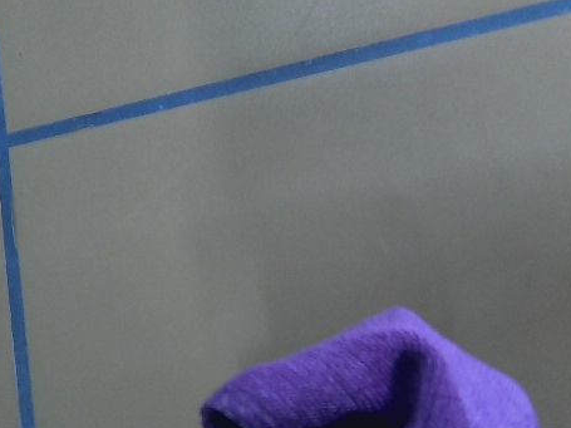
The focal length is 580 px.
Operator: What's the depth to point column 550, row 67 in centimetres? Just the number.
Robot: 33.9
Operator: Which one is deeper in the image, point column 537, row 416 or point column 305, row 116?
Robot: point column 305, row 116
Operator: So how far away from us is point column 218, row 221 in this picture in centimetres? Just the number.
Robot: 36.1
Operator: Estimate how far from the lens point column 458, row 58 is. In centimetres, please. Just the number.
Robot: 35.0
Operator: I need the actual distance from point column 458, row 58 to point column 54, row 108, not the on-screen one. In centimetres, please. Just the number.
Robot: 26.2
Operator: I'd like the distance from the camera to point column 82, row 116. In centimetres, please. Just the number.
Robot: 38.9
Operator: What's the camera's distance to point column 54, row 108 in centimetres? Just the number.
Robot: 39.3
